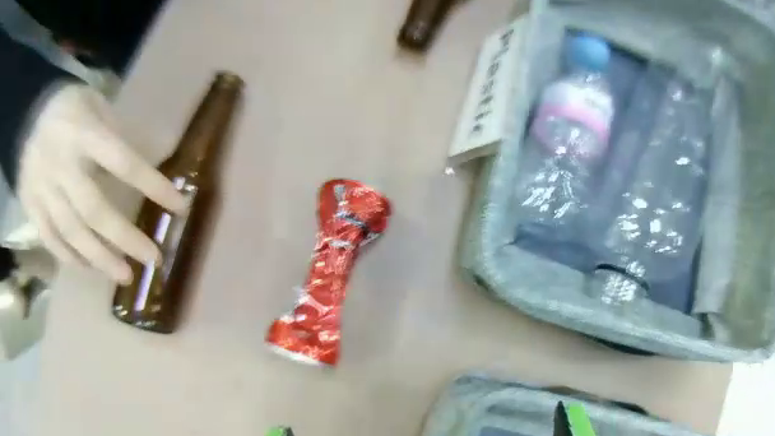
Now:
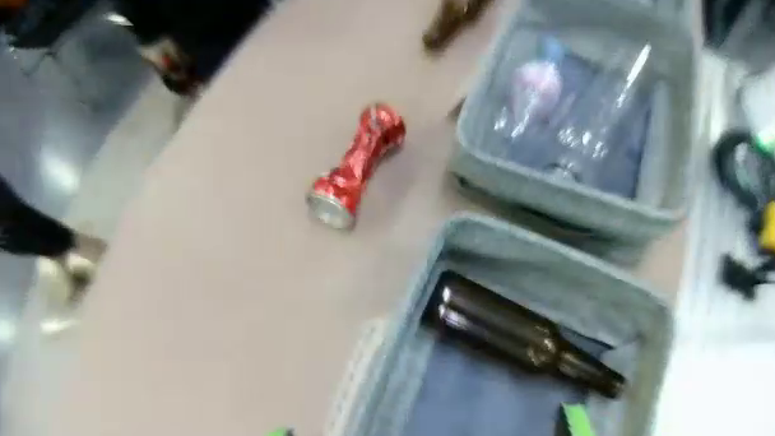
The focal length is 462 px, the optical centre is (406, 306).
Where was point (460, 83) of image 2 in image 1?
[461, 103]
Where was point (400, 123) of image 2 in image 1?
[384, 204]
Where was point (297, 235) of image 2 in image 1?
[260, 375]
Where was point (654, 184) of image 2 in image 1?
[720, 255]
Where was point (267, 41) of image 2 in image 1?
[171, 55]
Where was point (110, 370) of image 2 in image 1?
out of view
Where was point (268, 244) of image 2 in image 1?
[224, 390]
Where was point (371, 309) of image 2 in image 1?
out of view
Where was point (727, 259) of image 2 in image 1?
hidden
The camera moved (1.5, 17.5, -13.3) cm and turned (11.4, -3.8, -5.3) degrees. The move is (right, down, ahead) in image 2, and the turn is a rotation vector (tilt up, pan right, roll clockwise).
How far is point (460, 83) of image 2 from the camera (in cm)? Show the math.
In image 1: (461, 103)
Lens distortion: too large to triangulate
Depth ≈ 49.5 cm
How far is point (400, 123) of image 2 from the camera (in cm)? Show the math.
In image 1: (384, 204)
Lens distortion: too large to triangulate
Depth ≈ 43.6 cm
